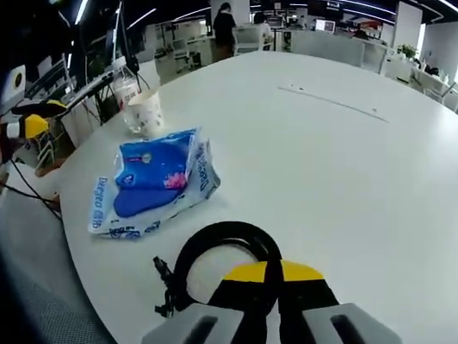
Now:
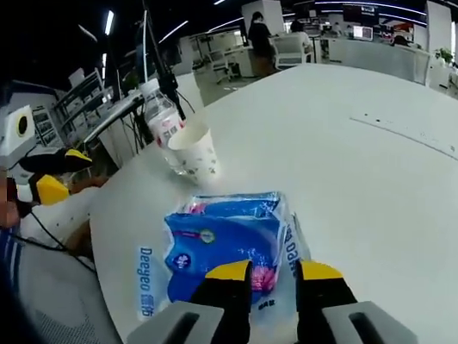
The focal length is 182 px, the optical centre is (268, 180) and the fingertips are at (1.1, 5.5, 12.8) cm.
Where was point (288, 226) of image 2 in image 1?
[200, 144]
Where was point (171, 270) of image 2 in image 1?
[119, 187]
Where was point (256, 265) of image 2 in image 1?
[174, 172]
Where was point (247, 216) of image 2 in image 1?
[174, 139]
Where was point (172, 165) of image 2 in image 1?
[129, 124]
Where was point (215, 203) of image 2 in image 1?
[156, 139]
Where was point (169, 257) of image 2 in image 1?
[118, 177]
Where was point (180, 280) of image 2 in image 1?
[125, 194]
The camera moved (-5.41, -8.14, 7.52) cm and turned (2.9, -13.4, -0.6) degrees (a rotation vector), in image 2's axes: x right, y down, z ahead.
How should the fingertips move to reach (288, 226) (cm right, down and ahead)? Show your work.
Same point in image 1: (200, 144)
Lens distortion: small
Corrected for the turn = (200, 144) rotated by (-2.9, 13.4, 0.6) degrees = (246, 155)
Parallax in y = 155 - 226 = -71 px
Pixels from centre = 155 - 180 = -25 px
Depth = (focal length * move down - pixels from centre * move ahead) / parallax = (182 * (-8.14) - (-25) * 7.52) / (-71) = (-1481.48 - (-188)) / (-71) = -1293.48 / (-71) = 18.2 cm
Right of the camera ~ 2.1 cm
Down from the camera ~ 4.8 cm
Offset = (right, down, depth) - fingertips = (2.1, 4.8, 18.2) - (1.1, 5.5, 12.8) = (1.0, -0.7, 5.4) cm
If I closed now, would that point be between the fingertips? no
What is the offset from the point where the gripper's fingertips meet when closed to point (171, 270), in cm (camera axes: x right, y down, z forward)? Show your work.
Same point in image 1: (119, 187)
Lens distortion: too large to triangulate
Estimated depth ~ 16.9 cm
Right of the camera ~ -11.1 cm
Down from the camera ~ 10.3 cm
Offset = (right, down, depth) - fingertips = (-11.1, 10.3, 16.9) - (1.1, 5.5, 12.8) = (-12.2, 4.8, 4.1) cm
If I closed now, would that point be between the fingertips? no
